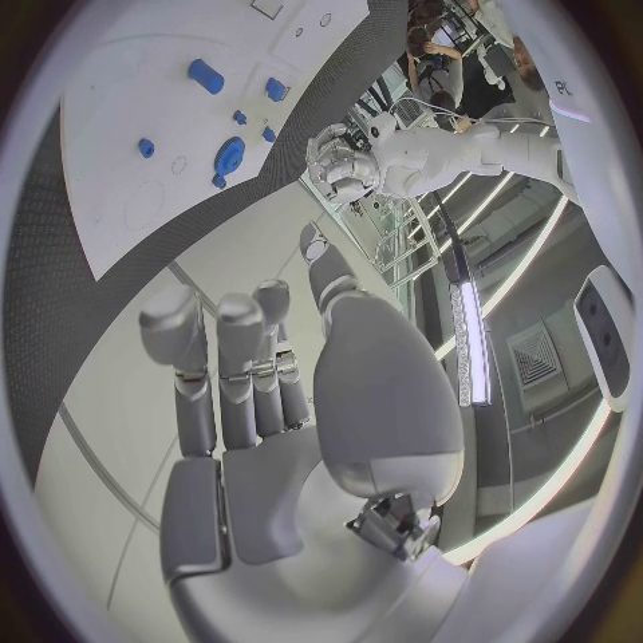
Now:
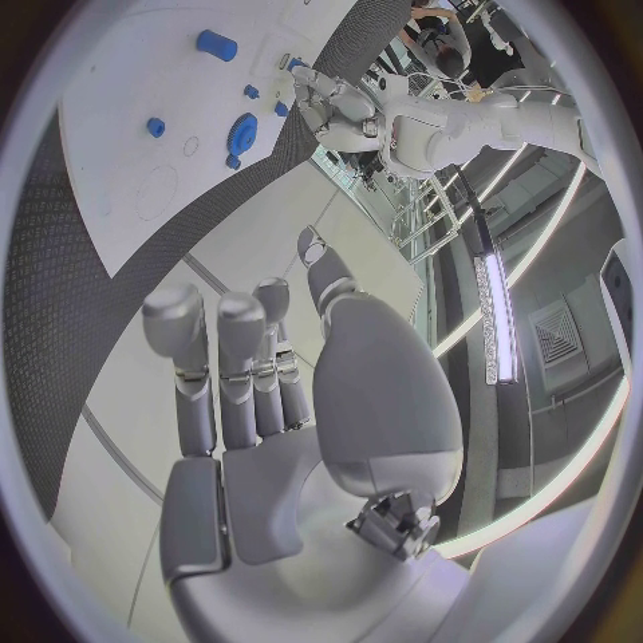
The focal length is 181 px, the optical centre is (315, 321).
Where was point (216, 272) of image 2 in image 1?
[199, 283]
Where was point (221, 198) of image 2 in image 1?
[206, 214]
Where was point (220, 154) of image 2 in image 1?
[207, 174]
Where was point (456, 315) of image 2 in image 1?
[435, 338]
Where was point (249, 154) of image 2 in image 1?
[235, 175]
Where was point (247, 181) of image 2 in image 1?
[232, 199]
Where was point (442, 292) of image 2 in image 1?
[423, 317]
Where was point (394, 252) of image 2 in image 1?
[377, 275]
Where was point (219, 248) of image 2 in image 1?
[203, 259]
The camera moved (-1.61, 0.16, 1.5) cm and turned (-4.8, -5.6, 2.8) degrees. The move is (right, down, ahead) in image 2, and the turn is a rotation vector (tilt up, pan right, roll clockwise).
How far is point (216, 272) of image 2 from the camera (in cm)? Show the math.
Same point in image 1: (199, 283)
Lens distortion: too large to triangulate
Depth by eye ≈ 97.5 cm
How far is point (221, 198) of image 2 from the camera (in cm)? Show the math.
Same point in image 1: (206, 214)
Lens distortion: too large to triangulate
Depth by eye ≈ 28.4 cm
